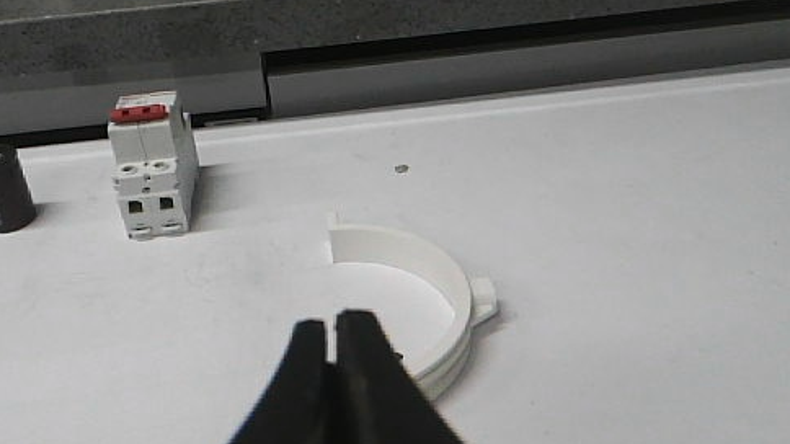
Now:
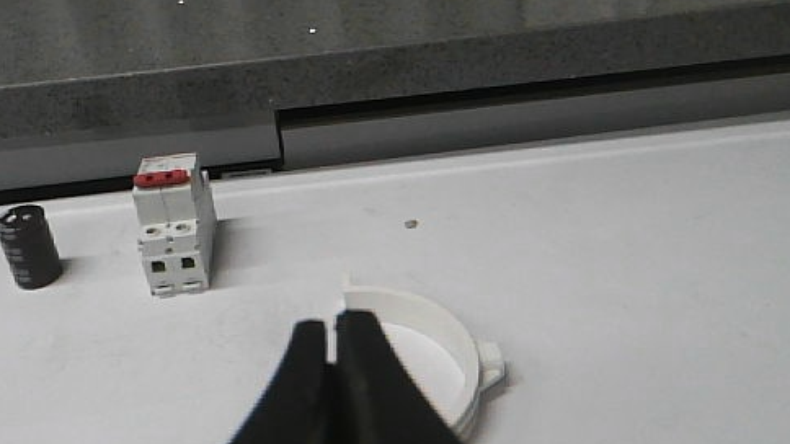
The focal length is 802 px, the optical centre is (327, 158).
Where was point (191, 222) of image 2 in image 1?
[170, 161]
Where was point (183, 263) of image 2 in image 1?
[161, 203]
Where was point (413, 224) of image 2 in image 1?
[404, 168]
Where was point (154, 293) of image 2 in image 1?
[131, 235]
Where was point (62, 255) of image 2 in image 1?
[36, 200]
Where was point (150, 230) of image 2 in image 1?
[127, 168]
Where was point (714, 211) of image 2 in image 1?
[717, 153]
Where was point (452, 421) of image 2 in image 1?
[442, 358]
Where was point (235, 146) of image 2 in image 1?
[220, 92]
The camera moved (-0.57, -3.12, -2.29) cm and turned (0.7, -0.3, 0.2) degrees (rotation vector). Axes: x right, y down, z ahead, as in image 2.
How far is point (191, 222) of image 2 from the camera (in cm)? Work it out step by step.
Match in image 1: (170, 161)
Lens distortion: small
Corrected for the turn = (170, 161) rotated by (-0.7, 0.3, -0.2) degrees = (174, 171)
Disparity in y = 171 - 222 = -51 px
Pixels from centre = 171 - 158 = 13 px
Depth = (focal length * move down - pixels from centre * move ahead) / disparity = (802 * (-3.12) - 13 * (-2.29)) / (-51) = (-2502.24 - (-29.77)) / (-51) = -2472.47 / (-51) = 48.5 cm
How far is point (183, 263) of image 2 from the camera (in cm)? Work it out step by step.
Match in image 1: (161, 203)
Lens distortion: small
Corrected for the turn = (161, 203) rotated by (-0.7, 0.3, -0.2) degrees = (165, 213)
Disparity in y = 213 - 263 = -50 px
Pixels from centre = 213 - 158 = 55 px
Depth = (focal length * move down - pixels from centre * move ahead) / disparity = (802 * (-3.12) - 55 * (-2.29)) / (-50) = (-2502.24 - (-125.95)) / (-50) = -2376.29 / (-50) = 47.5 cm
